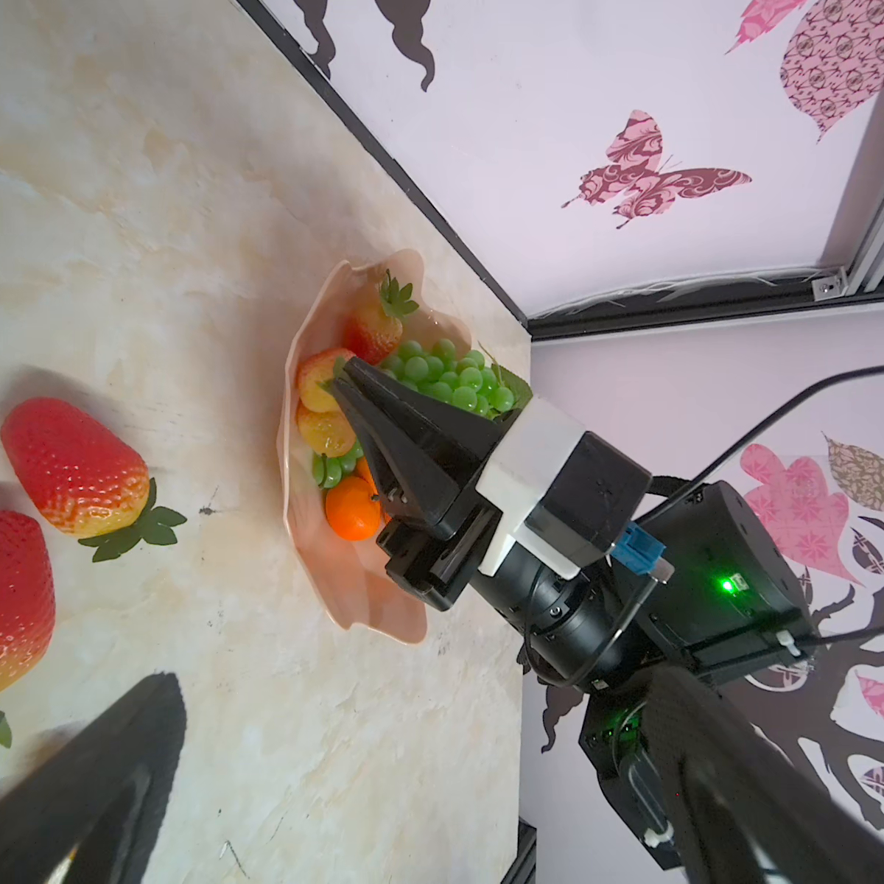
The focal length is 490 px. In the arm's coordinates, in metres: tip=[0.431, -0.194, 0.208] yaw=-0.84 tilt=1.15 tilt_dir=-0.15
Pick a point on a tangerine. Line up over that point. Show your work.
Tangerine: pixel (353, 510)
Where the gripper would land: (13, 613)
Offset right in the picture ≈ 0.191 m
Offset up in the picture ≈ 0.032 m
Picture right, in the arm's axes = (cos(yaw), sin(yaw)) = (cos(-0.84), sin(-0.84)) = (0.667, -0.745)
Picture up, in the arm's axes = (-sin(yaw), cos(yaw)) = (0.745, 0.667)
Move = offset right × picture right + offset up × picture up = 0.191 × (0.667, -0.745) + 0.032 × (0.745, 0.667) = (0.151, -0.121) m
Goal = tip + move = (0.431, -0.194) + (0.151, -0.121) = (0.582, -0.315) m
Length of the move = √(0.151² + (-0.121)²) = 0.193 m
Lined up before the move (within 0.02 m)? 0.193 ≥ 0.02, so no
